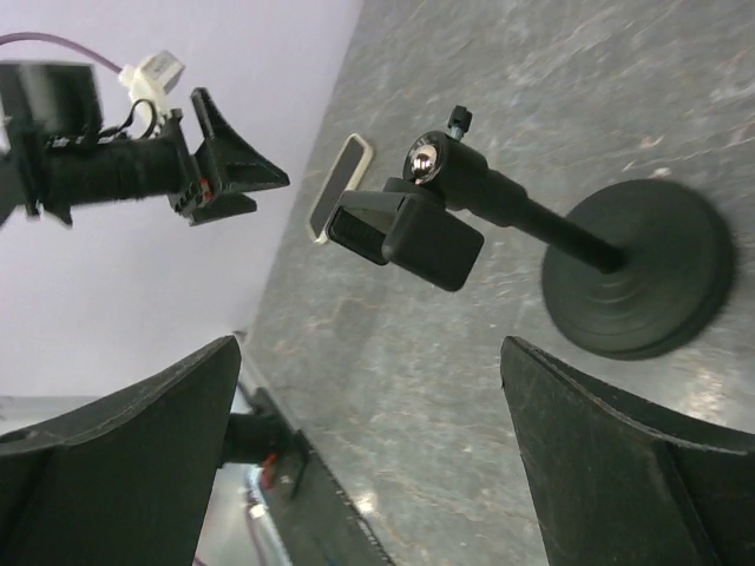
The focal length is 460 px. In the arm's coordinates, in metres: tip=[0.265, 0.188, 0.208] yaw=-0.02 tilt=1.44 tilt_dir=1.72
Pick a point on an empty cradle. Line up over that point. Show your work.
Empty cradle: at (407, 236)
Where the gripper would land: (648, 422)
Offset right in the picture: about 0.017 m (measured parallel to the ground, though from here the point appears left of the landing spot)
Offset up in the picture: about 0.035 m
Picture right, in the arm's axes = (cos(yaw), sin(yaw)) = (cos(-0.02), sin(-0.02)) = (1.000, -0.020)
Picture up, in the arm's axes = (-sin(yaw), cos(yaw)) = (0.020, 1.000)
Move = offset right * picture right + offset up * picture up = 0.017 * (1.000, -0.020) + 0.035 * (0.020, 1.000) = (0.018, 0.035) m
Goal = tip + move = (0.265, 0.188) + (0.018, 0.035) = (0.283, 0.223) m
Distance to move = sqrt(0.018^2 + 0.035^2) = 0.039 m
Lined up to begin with (within 0.02 m)? 0.039 >= 0.02, so no
